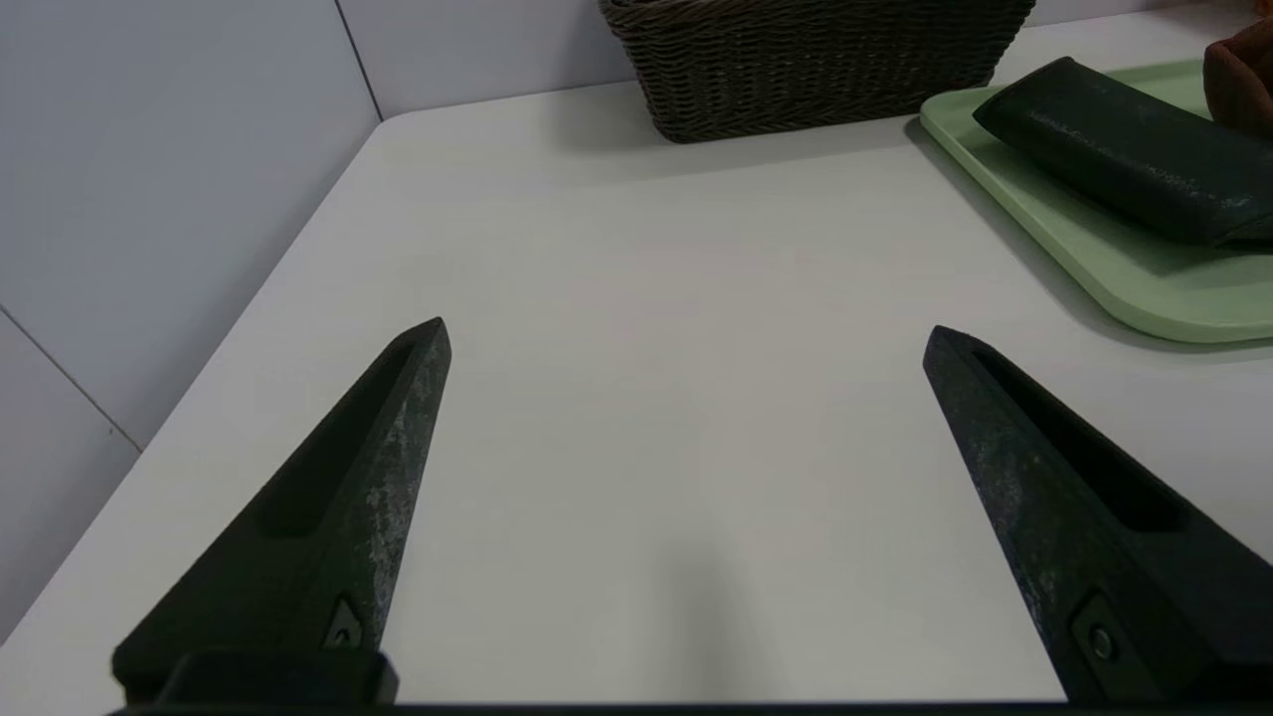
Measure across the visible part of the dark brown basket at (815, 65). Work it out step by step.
Real size ≈ 24.6 cm
Edges: (636, 72), (993, 72)
Size in the image = 993 - 636 = 357 px
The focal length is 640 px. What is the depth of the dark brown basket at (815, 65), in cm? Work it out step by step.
Depth = focal length * real size / size in the image = 640 * 24.6 / 357 = 44.1 cm
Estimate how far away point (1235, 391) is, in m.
0.231
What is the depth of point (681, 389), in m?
0.272
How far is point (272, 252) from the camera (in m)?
0.428
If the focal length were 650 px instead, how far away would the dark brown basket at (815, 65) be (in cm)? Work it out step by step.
Depth = focal length * real size / size in the image = 650 * 24.6 / 357 = 44.8 cm
